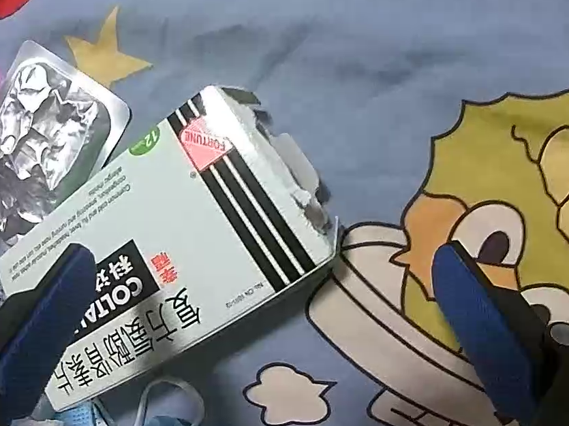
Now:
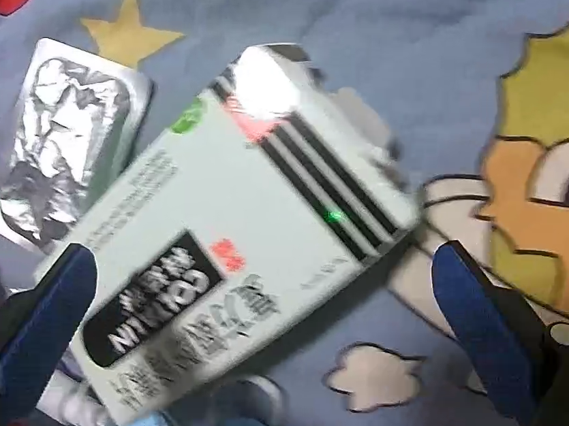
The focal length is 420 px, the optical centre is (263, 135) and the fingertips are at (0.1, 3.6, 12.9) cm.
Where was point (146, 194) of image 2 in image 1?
[101, 205]
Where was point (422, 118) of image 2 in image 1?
[353, 168]
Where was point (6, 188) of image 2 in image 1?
out of view
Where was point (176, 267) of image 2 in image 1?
[119, 273]
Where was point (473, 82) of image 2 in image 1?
[407, 140]
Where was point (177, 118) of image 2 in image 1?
[138, 141]
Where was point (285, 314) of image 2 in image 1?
[209, 326]
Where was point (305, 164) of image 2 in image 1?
[238, 197]
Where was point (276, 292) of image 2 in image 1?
[202, 306]
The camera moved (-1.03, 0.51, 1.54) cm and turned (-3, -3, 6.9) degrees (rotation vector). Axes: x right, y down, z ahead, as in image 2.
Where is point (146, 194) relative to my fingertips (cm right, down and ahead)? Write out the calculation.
Match in image 1: (101, 205)
Lens distortion: too large to triangulate
Estimated depth ≈ 13.0 cm
Right of the camera = (x - centre x) × depth / focal length = (146 - 263) × 13.0 / 420 = -3.6 cm
Down from the camera = (y - centre y) × depth / focal length = (194 - 135) × 13.0 / 420 = 1.8 cm
From the fingertips = (right, down, depth) - fingertips = (-3.6, 1.8, 13.0) - (0.1, 3.6, 12.9) = (-3.7, -1.8, 0.1) cm
Between the fingers? maybe
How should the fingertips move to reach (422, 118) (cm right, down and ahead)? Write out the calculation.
Match in image 1: (353, 168)
Lens distortion: too large to triangulate
Estimated depth ≈ 12.3 cm
Right of the camera ≈ 4.9 cm
Down from the camera ≈ -0.5 cm
From the fingertips = (right, down, depth) - fingertips = (4.9, -0.5, 12.3) - (0.1, 3.6, 12.9) = (4.8, -4.1, -0.6) cm
Between the fingers? no
